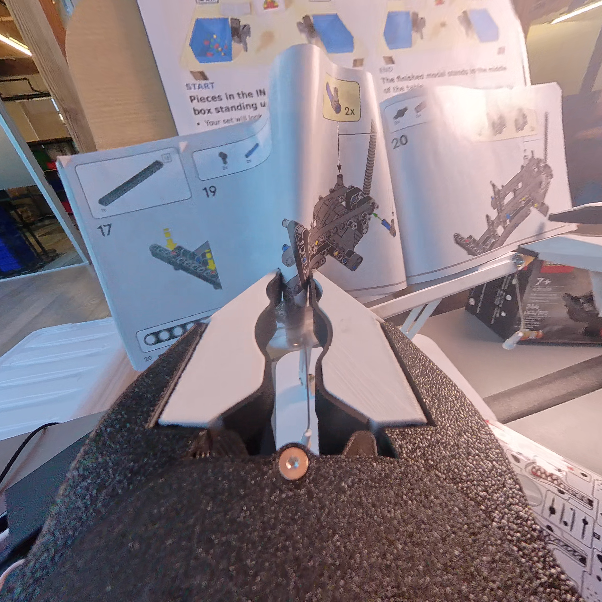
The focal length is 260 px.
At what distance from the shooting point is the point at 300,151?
13.2 cm

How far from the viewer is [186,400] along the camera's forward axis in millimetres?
69

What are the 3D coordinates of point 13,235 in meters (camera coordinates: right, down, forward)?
(-3.688, -0.834, 3.296)

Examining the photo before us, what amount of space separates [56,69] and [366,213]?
2370 millimetres

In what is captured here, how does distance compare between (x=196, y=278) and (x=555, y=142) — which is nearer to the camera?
(x=196, y=278)

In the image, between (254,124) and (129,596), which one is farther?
(254,124)

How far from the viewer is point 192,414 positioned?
0.07 metres

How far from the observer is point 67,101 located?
1.57m

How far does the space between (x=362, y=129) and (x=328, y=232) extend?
0.07 metres

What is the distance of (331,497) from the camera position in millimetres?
48

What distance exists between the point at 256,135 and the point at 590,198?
59.5 cm

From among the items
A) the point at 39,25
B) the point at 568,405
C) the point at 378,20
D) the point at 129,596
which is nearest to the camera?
the point at 129,596

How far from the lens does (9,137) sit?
2483 millimetres

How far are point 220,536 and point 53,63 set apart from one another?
2.47 meters

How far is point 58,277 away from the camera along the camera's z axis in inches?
114.87

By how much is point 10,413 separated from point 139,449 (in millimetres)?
1001

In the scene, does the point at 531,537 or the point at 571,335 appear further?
the point at 571,335

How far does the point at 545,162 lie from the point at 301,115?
232 millimetres

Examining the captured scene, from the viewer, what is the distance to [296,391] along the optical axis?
0.32 m

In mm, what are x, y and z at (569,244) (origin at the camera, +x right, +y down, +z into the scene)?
(184, -39, 178)

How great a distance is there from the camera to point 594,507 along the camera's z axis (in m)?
0.20

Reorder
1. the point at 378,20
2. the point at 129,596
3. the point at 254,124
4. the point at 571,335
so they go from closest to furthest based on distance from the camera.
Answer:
the point at 129,596
the point at 254,124
the point at 378,20
the point at 571,335

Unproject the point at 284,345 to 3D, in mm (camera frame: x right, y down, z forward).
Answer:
(-10, 28, 158)
